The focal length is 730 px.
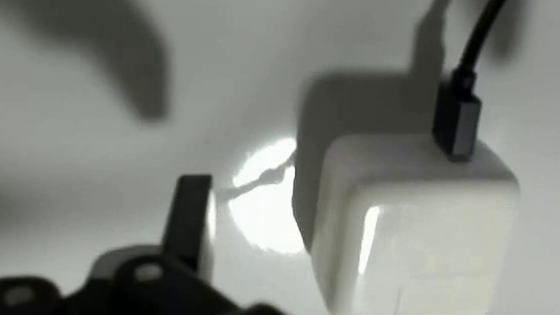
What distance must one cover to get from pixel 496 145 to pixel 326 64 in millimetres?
55

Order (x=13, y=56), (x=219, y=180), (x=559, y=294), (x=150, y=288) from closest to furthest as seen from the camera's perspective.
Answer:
(x=150, y=288), (x=13, y=56), (x=219, y=180), (x=559, y=294)

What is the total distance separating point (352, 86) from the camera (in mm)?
183

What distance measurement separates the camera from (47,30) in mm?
165

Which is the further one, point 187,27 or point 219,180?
point 219,180

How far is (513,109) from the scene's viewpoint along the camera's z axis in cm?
19.4

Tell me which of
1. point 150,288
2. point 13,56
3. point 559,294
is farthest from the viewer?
point 559,294

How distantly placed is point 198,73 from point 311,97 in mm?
29

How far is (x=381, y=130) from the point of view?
0.626 ft

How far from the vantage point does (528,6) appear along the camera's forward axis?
18.0cm

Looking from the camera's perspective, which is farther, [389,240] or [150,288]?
[389,240]

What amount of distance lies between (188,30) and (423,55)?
5.9 centimetres

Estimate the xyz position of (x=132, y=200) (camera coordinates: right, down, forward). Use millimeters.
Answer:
(-38, 11, 190)

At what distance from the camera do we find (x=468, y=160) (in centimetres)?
17.5

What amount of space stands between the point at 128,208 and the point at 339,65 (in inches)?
2.61

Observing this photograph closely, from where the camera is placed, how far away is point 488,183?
0.554ft

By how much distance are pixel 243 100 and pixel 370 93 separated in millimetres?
33

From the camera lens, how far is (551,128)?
0.651ft

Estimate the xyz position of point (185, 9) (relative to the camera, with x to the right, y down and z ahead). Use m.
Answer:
(-0.022, -0.035, 0.168)

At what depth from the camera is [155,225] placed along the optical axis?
194 millimetres

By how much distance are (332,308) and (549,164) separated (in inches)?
3.02

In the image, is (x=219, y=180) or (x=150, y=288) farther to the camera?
(x=219, y=180)

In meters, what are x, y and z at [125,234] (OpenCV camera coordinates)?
(-0.041, 0.020, 0.194)
